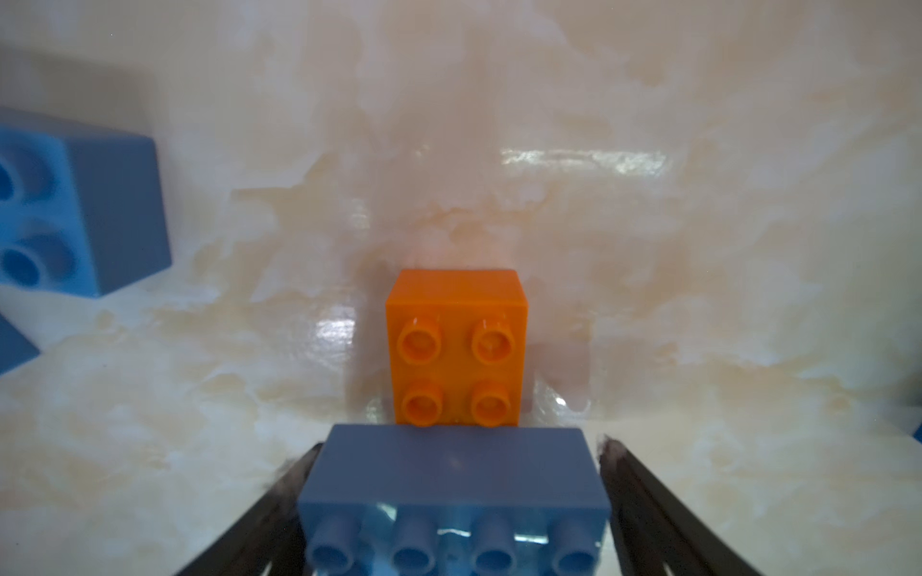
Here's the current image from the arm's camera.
Which side would I find the blue lego brick located at (x=84, y=241) on relative to my fingers, left or right?
left

How far from the camera would you say the orange brick located at (x=456, y=313) is?
7.2 cm

The blue lego brick located at (x=84, y=241): does the gripper go up or down in its camera picture to point straight at it?
up

Relative to the gripper, how far over to the left or right is the orange brick located at (x=456, y=313)?
0.1 cm left

Looking through the wrist camera, do I go up or down to face the orange brick located at (x=456, y=313) head-on?
up

